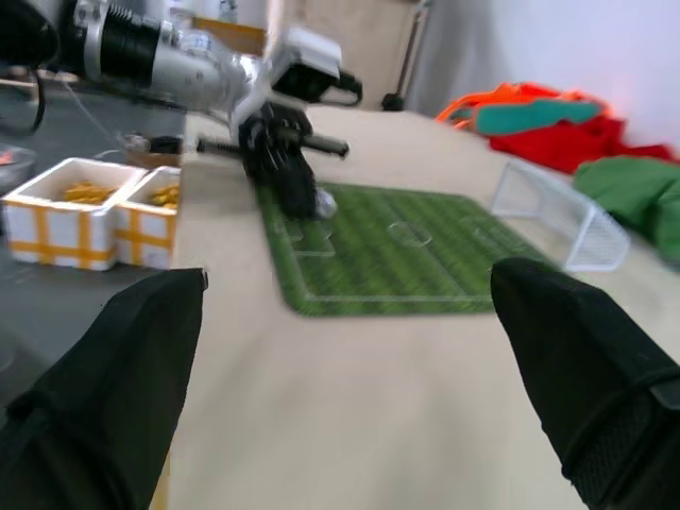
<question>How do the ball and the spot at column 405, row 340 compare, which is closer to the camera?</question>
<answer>The spot at column 405, row 340.</answer>
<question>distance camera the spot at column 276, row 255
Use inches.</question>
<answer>10.7 inches.</answer>
